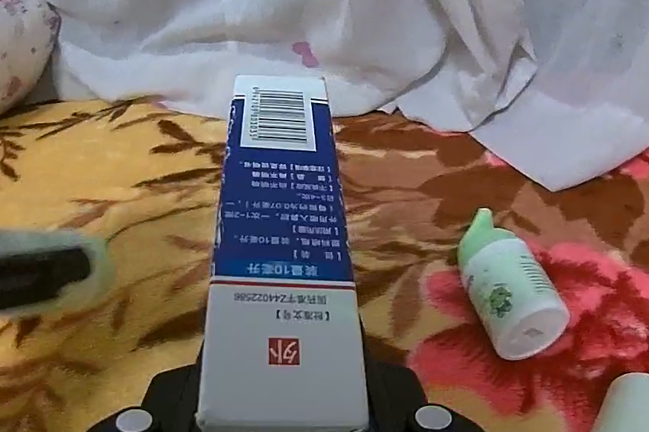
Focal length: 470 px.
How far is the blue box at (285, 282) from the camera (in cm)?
9.5
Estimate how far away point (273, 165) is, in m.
0.117
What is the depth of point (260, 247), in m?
0.099
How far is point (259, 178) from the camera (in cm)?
11.4
